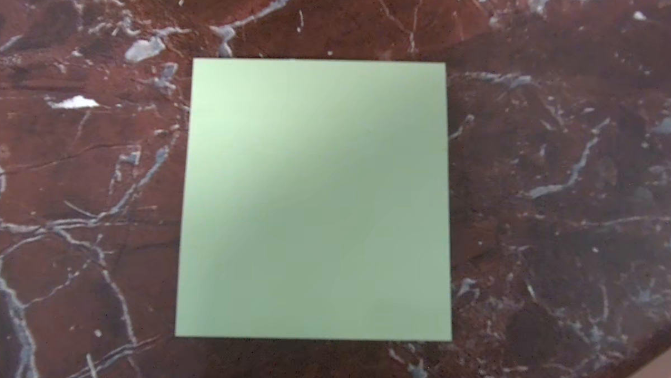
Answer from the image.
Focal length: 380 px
<question>Could you estimate how far the green sticky note seen at 314,237 is from the camera? A rough figure will do. Reply in plain English.</question>
<answer>The distance from the camera to the green sticky note seen at 314,237 is 115 millimetres.</answer>
<question>How much jaw opening does the green sticky note seen at 314,237 require? A rough figure will do. Reply in plain English.</question>
<answer>The green sticky note seen at 314,237 is roughly 82 millimetres across.</answer>
